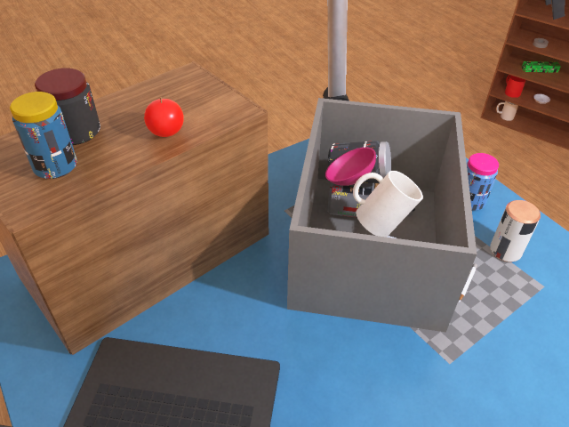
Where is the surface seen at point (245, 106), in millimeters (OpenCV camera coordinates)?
(-70, -193, 979)

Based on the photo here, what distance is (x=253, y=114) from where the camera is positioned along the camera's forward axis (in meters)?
0.962

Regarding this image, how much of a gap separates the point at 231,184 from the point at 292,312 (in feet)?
0.885

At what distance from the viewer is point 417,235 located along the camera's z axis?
118.7cm

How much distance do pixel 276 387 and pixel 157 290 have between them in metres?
0.293

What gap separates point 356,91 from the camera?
3159 mm

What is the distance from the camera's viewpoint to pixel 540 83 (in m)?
2.681

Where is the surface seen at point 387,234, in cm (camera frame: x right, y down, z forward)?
(19.4, 3.9, 102.7)

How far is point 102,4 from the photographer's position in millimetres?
3947

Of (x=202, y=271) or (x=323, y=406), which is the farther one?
(x=202, y=271)

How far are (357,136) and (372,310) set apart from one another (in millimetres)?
406

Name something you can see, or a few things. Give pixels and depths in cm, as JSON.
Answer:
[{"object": "jar", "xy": [44, 134], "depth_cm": 77.1}, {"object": "mug", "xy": [387, 202], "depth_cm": 98.2}]

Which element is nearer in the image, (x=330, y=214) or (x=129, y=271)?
(x=129, y=271)

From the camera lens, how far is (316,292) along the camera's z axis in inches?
39.18

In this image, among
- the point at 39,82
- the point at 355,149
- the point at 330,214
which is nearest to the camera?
the point at 39,82

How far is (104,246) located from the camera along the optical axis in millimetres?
878

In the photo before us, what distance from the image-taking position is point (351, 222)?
3.973 ft

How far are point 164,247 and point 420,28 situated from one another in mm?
3278
